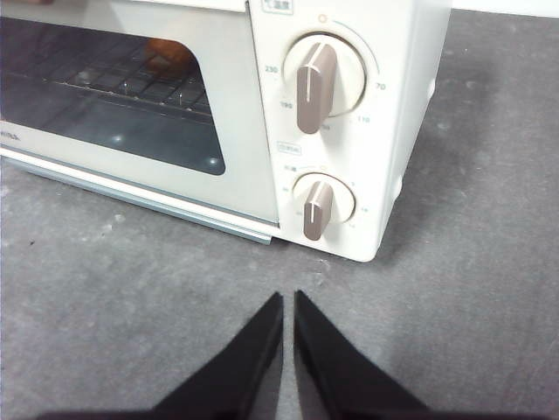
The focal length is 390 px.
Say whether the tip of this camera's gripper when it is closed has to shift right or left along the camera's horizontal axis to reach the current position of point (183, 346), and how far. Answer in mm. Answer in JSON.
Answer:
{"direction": "left", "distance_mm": 66}

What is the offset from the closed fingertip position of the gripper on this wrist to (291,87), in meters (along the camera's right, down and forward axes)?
(0.001, -0.083, 0.051)

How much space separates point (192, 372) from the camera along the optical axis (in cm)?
24.0

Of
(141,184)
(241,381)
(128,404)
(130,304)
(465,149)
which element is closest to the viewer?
(241,381)

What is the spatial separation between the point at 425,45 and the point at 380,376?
0.160 m

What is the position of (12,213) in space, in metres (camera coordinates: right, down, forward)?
(-0.237, 0.004, 0.342)

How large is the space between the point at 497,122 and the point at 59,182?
0.416 meters

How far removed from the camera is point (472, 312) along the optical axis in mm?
252

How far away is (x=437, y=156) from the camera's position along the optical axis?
0.354 meters

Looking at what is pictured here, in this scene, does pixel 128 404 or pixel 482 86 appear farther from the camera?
pixel 482 86

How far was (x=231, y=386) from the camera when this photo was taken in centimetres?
7.2

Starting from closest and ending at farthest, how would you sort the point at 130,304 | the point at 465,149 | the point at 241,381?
the point at 241,381
the point at 130,304
the point at 465,149

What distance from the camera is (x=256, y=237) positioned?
27.8 centimetres

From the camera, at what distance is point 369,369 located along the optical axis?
0.077 m

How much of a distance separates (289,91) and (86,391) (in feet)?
0.688

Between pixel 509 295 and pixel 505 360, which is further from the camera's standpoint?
pixel 509 295

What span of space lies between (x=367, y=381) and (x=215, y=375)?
0.093ft

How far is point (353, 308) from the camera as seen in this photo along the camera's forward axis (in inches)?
10.25

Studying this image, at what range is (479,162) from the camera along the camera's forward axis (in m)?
0.345

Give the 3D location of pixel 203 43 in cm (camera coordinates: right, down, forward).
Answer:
(-3.8, -7.5, 17.8)

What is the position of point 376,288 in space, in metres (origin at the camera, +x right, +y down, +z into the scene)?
(0.062, 0.054, 0.269)

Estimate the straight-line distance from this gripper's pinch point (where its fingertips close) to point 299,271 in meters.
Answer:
0.160

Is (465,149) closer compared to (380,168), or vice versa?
(380,168)

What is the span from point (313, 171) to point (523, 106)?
300mm

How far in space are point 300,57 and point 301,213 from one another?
100 millimetres

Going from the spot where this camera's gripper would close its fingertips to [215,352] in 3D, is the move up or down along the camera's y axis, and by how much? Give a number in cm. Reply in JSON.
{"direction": "down", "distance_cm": 6.0}

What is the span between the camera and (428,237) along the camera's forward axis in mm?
294
